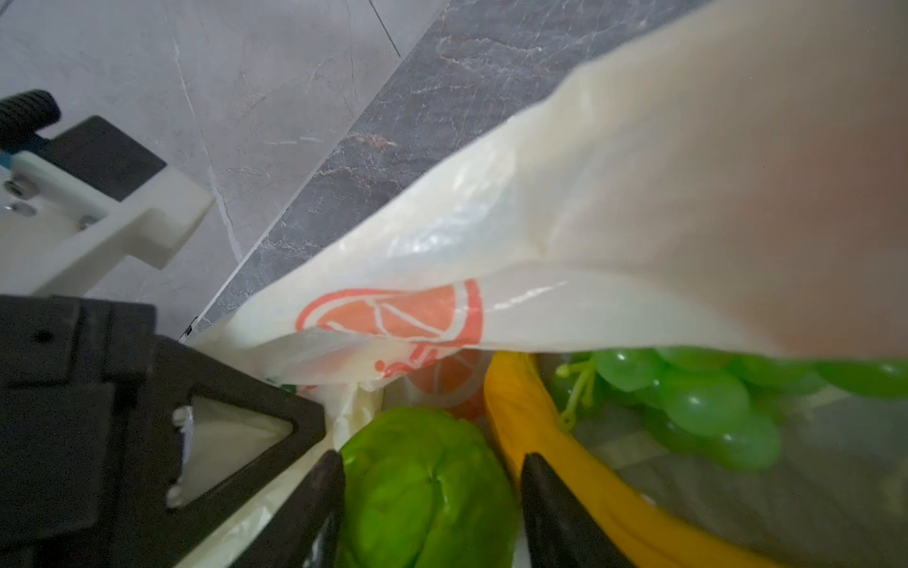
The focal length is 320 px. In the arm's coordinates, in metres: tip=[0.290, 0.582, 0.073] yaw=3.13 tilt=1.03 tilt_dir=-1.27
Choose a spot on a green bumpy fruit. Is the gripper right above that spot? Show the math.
Green bumpy fruit: at (430, 503)
Spot straight below the gripper: (431, 465)
Offset right in the picture ≈ 0.004 m
Offset up in the picture ≈ -0.008 m
Picture right, in the arm's axes = (cos(yaw), sin(yaw)) = (cos(3.13), sin(3.13)) = (-1.000, 0.012)
Picture up, in the arm's axes = (-sin(yaw), cos(yaw)) = (-0.012, -1.000)
Move = offset right * picture right + offset up * picture up = 0.004 * (-1.000, 0.012) + (-0.008) * (-0.012, -1.000) = (-0.004, 0.008) m
Goal = tip + move = (0.290, 0.582) + (-0.004, 0.008) = (0.286, 0.590) m
Length of the move = sqrt((-0.004)^2 + 0.008^2) = 0.009 m
Lined up (within 0.02 m)? 0.009 < 0.02, so yes
